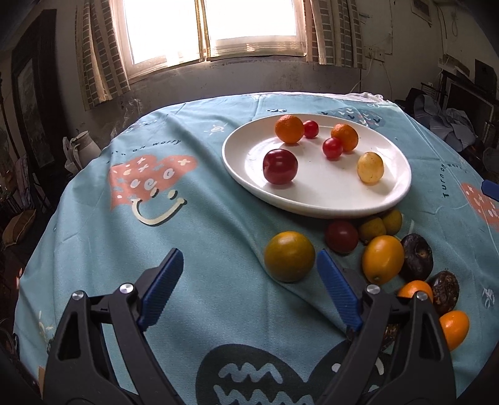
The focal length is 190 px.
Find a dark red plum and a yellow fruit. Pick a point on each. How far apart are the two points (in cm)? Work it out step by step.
Dark red plum: pixel (279, 165), depth ≈ 19.9 cm
Yellow fruit: pixel (370, 166), depth ≈ 18.8 cm
Difference across the image ≈ 10.8 cm
Depth difference = 19.9 - 18.8 = 1.1 cm
Distance = √(difference across the image² + depth difference²) = √(10.8² + 1.1²) = 10.9 cm
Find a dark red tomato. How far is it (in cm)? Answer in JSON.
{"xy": [342, 236], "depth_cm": 14.3}
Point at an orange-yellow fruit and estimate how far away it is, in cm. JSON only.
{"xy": [382, 259], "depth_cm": 11.2}
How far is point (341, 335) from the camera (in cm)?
9.9
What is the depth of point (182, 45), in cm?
73.4
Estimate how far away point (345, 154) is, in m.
0.259
